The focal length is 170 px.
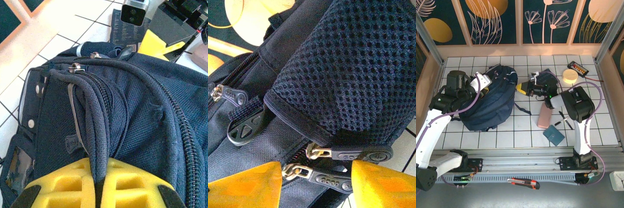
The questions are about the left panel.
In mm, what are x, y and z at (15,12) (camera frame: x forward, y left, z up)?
(460, 248, 255)

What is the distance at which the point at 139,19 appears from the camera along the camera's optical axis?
30.4 cm

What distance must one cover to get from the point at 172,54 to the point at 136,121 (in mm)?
234

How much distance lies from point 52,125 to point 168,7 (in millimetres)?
237

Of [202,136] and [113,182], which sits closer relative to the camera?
[113,182]

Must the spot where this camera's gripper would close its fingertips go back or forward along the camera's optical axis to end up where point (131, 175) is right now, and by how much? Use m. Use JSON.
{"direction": "back", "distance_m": 0.020}

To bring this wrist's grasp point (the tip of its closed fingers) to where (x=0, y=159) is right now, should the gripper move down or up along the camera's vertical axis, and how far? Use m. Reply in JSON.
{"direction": "down", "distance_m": 0.112}

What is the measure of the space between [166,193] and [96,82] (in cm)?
6.1

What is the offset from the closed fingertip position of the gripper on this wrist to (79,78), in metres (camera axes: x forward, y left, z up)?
(0.004, 0.009, 0.049)

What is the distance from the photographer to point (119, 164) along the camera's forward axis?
8.2 centimetres

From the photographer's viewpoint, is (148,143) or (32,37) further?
(32,37)

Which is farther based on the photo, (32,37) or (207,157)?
(32,37)

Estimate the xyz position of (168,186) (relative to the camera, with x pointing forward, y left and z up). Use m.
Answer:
(0.066, -0.024, -0.031)

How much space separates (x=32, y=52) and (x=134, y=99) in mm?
545

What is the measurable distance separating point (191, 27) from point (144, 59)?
0.11m

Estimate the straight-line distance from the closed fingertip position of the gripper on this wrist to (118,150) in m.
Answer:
0.02

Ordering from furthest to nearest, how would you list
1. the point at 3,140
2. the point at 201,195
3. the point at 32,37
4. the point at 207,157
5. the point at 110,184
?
1. the point at 32,37
2. the point at 3,140
3. the point at 207,157
4. the point at 201,195
5. the point at 110,184

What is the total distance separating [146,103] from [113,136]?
0.094 ft

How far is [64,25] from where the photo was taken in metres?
0.60

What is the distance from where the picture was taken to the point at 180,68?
15.6 cm

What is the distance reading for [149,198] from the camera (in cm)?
5.9

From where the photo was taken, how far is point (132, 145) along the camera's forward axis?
0.10 metres

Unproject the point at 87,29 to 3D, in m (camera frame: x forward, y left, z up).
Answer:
(0.565, 0.054, 0.248)

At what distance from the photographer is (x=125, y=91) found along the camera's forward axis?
0.364 ft

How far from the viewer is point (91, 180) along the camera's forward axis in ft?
0.22

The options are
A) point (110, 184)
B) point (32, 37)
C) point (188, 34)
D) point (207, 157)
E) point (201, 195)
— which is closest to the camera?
point (110, 184)

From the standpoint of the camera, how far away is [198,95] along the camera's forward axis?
13.0 centimetres
